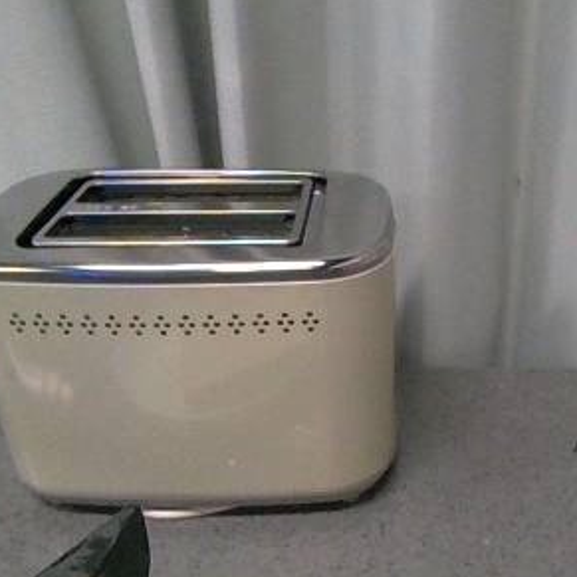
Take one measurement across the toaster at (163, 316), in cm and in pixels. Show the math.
Physical size ≈ 22.5 cm
Edges: (163, 171), (163, 514)
Size in the image = 514 − 171 = 343 px
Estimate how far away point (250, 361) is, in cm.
44.3
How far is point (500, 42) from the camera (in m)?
0.572
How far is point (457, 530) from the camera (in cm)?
50.0
